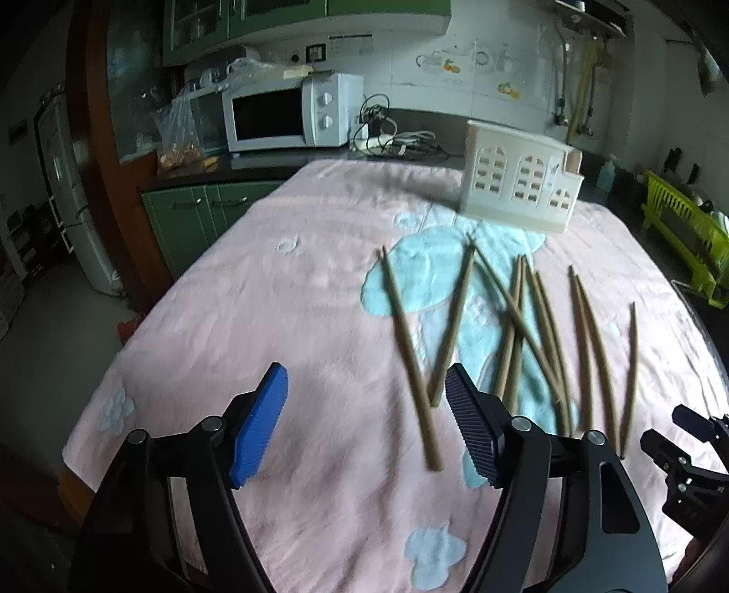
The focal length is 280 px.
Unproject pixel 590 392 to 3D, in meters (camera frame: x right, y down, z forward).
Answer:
(0.189, 0.082, 0.171)

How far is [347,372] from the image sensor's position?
201 mm

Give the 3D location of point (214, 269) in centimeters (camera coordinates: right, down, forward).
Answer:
(-17.9, -2.9, 29.4)

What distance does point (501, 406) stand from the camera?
0.08 metres

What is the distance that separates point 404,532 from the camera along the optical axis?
0.382 ft

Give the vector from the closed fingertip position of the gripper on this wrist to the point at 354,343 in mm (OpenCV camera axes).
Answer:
(-10, 4, 91)

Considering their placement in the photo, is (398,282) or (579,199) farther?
(579,199)

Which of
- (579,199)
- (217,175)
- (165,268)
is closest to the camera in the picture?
(579,199)

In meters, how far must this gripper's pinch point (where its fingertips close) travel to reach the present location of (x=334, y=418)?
0.07

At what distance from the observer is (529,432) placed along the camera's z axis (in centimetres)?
6.5

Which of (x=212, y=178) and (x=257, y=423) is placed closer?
(x=257, y=423)

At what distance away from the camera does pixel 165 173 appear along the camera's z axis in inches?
31.54

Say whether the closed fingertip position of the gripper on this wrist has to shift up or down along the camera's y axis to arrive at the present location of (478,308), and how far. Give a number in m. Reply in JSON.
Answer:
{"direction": "up", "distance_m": 0.022}

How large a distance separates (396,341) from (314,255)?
5.77 inches

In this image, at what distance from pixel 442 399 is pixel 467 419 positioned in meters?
0.10

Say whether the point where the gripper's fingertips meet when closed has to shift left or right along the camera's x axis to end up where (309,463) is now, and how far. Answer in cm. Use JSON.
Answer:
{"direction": "left", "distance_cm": 3.6}

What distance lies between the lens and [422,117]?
952 millimetres

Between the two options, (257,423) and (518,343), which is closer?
(257,423)

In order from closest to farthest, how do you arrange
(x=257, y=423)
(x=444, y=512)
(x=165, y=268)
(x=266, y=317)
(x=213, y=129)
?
(x=257, y=423), (x=444, y=512), (x=266, y=317), (x=213, y=129), (x=165, y=268)

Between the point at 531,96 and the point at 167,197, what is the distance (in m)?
1.46

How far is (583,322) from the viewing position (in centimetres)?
23.1

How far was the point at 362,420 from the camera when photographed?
17.3 centimetres

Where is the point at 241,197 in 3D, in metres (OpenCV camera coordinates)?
(-0.379, -0.292, 0.751)

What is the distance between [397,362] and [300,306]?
10.2 cm

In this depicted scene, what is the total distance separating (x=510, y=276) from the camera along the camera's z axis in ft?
0.95

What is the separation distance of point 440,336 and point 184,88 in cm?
128.7

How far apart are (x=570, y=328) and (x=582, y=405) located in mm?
90
